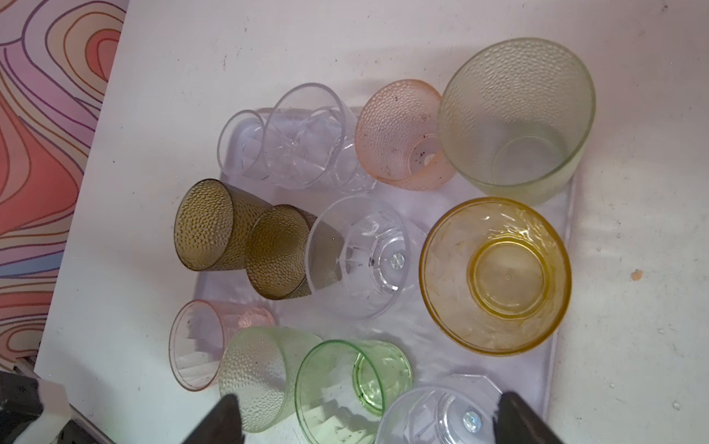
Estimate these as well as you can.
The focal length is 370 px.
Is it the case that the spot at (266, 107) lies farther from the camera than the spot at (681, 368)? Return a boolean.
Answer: True
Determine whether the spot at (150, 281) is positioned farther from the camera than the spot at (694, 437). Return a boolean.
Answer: True
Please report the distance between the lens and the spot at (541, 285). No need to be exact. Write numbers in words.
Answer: Twenty-seven centimetres
